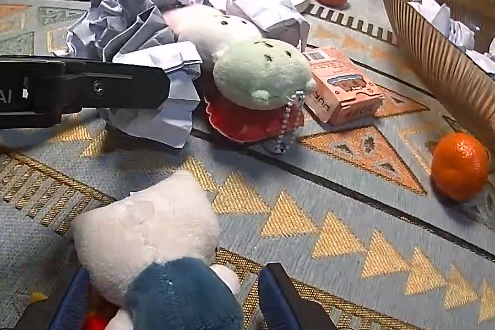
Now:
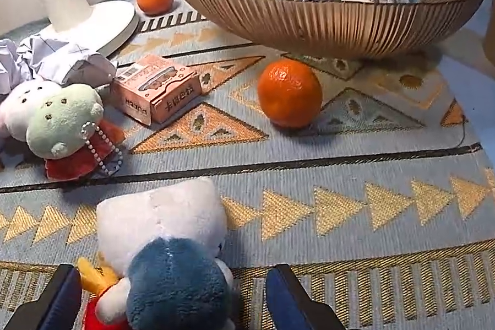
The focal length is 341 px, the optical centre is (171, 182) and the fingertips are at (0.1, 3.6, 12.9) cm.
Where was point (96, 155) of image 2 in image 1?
[281, 125]
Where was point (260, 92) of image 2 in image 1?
[438, 151]
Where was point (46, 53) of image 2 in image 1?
out of view
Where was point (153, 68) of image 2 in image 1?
[340, 65]
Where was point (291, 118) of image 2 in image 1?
[458, 191]
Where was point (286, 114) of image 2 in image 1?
[457, 185]
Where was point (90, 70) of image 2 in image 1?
[293, 34]
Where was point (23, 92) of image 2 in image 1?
[219, 14]
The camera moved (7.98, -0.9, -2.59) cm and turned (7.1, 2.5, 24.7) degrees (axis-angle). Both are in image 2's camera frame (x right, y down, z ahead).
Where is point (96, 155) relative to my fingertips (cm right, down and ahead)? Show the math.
Match in image 1: (281, 125)
Lens distortion: small
Corrected for the turn = (281, 125) rotated by (-7.1, -2.5, -24.7) degrees = (239, 131)
Disparity in x = 239 - 96 = 143 px
Pixels from centre = 239 - 171 = 68 px
Depth = (focal length × move right - pixels from centre × move ahead) / disparity = (341 × 7.98 - 68 × (-2.59)) / 143 = (2721.18 - (-176.12)) / 143 = 2897.3 / 143 = 20.3 cm
Right of the camera = (x - centre x) × depth / focal length = (96 - 171) × 20.3 / 341 = -4.5 cm
Down from the camera = (y - centre y) × depth / focal length = (155 - 182) × 20.3 / 341 = -1.6 cm
Offset = (right, down, depth) - fingertips = (-4.5, -1.6, 20.3) - (0.1, 3.6, 12.9) = (-4.6, -5.2, 7.4) cm
Would the fingertips close on that exact spot? no
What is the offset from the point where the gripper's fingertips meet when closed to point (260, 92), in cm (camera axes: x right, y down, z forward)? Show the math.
Match in image 1: (438, 151)
Lens distortion: too large to triangulate
Estimated depth ≈ 18.4 cm
Right of the camera ≈ 5.1 cm
Down from the camera ≈ -5.1 cm
Offset = (right, down, depth) - fingertips = (5.1, -5.1, 18.4) - (0.1, 3.6, 12.9) = (5.0, -8.7, 5.5) cm
Would the fingertips close on that exact spot? no
